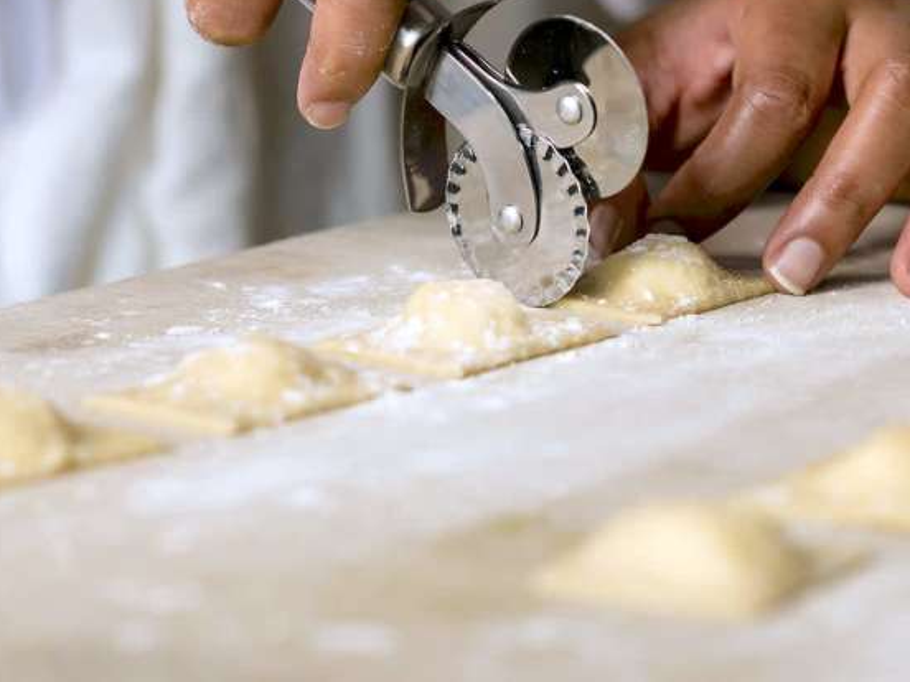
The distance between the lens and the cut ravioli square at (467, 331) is 52.2 centimeters.
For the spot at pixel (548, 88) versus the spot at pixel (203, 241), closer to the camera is the spot at pixel (548, 88).
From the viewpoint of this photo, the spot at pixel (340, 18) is 53.2 centimeters away.
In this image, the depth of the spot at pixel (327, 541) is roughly 42.8 centimeters.
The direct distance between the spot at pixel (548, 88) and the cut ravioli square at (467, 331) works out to 5.9 centimeters.
